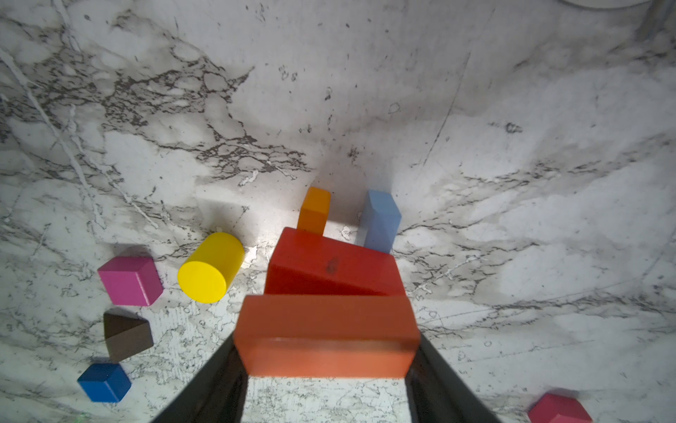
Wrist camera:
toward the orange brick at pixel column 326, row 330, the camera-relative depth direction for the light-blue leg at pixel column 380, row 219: closer
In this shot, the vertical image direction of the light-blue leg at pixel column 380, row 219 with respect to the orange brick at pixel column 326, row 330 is up.
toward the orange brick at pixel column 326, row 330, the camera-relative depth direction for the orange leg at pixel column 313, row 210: closer
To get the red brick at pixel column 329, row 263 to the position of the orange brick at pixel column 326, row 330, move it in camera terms 1 millimeter to the left, 13 millimeters down and 30 millimeters back.
